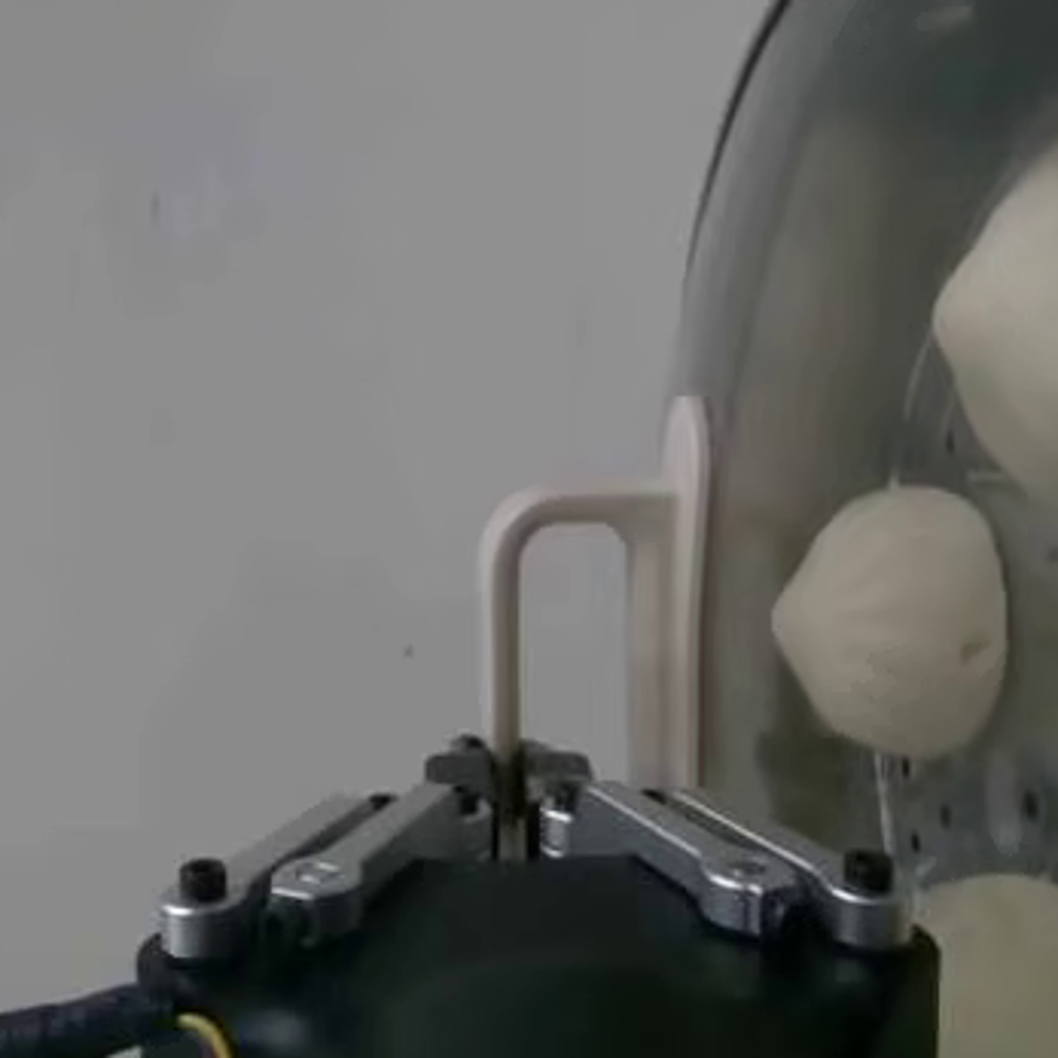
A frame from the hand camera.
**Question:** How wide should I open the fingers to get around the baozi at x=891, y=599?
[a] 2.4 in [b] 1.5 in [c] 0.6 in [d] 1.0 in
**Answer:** a

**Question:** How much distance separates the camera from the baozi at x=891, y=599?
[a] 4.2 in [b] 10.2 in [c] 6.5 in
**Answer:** b

